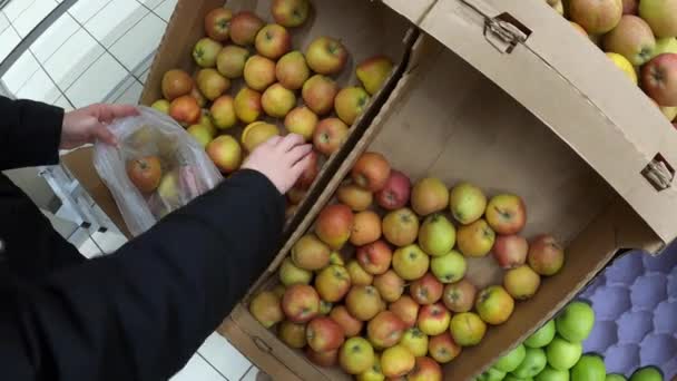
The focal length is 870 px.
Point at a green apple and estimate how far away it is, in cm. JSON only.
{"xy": [437, 235], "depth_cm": 138.8}
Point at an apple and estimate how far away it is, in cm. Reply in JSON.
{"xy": [631, 40], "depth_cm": 129.1}
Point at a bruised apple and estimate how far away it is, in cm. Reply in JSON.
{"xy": [334, 225], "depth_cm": 135.9}
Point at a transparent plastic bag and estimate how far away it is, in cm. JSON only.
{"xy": [172, 158], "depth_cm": 139.3}
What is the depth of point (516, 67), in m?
1.060
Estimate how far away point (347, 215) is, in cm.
137.4
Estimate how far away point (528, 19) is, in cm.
104.5
